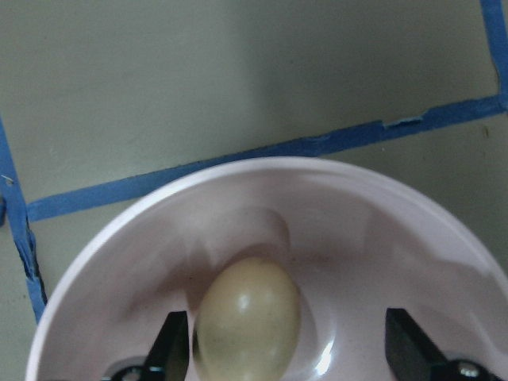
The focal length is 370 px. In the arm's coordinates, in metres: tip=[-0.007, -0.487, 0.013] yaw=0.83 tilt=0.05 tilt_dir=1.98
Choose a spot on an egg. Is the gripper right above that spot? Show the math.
Egg: pixel (246, 317)
Where the gripper would land: (284, 323)
Offset right in the picture ≈ -0.016 m
Offset up in the picture ≈ 0.012 m
Picture right, in the arm's axes = (cos(yaw), sin(yaw)) = (cos(0.83), sin(0.83)) = (0.675, 0.738)
Picture up, in the arm's axes = (-sin(yaw), cos(yaw)) = (-0.738, 0.675)
Move = offset right · picture right + offset up · picture up = -0.016 · (0.675, 0.738) + 0.012 · (-0.738, 0.675) = (-0.020, -0.004) m
New position = tip + move = (-0.007, -0.487) + (-0.020, -0.004) = (-0.027, -0.491) m
Distance to move = √((-0.020)² + (-0.004)²) = 0.02040 m
Lined up (within 0.02 m)? 0.02040 ≥ 0.02, so no
